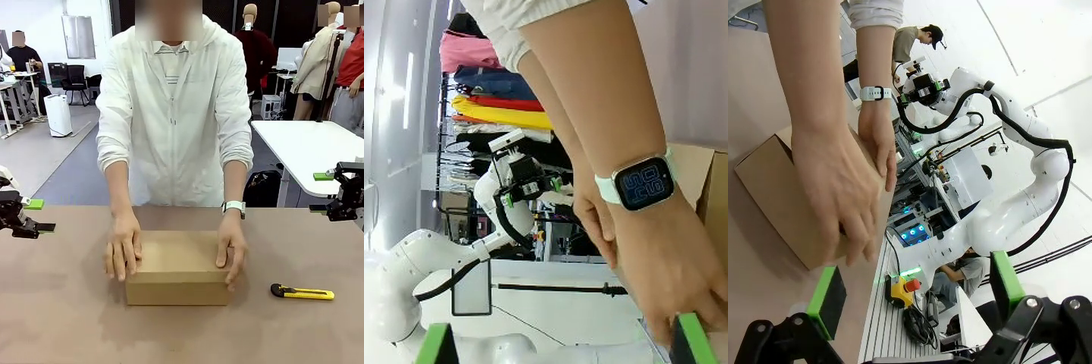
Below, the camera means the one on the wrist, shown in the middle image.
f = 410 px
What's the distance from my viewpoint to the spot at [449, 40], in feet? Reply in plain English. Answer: The spot at [449, 40] sits 6.6 ft from the camera.
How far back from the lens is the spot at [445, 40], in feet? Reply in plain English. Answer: Looking through the camera, the spot at [445, 40] is about 6.7 ft away.
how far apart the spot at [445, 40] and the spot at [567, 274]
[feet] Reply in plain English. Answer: Measured point to point, the spot at [445, 40] and the spot at [567, 274] are 4.5 ft apart.
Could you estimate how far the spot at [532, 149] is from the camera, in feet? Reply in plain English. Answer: The depth at the spot at [532, 149] is 6.6 ft.
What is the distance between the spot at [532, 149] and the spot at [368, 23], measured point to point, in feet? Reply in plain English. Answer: The estimated distance from the spot at [368, 23] to the spot at [532, 149] is 8.9 ft.
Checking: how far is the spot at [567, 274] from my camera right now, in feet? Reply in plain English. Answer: Along the camera's viewing axis, the spot at [567, 274] is 6.8 ft out.
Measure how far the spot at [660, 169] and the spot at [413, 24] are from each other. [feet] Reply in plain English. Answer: The real-world distance between the spot at [660, 169] and the spot at [413, 24] is approximately 18.3 ft.
